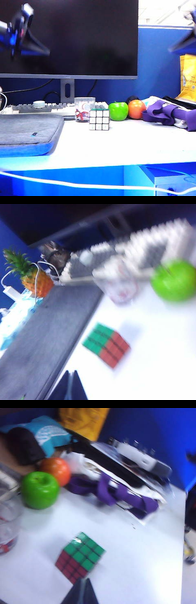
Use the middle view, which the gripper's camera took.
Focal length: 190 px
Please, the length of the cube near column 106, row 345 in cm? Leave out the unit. 7.6
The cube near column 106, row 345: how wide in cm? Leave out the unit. 5.4
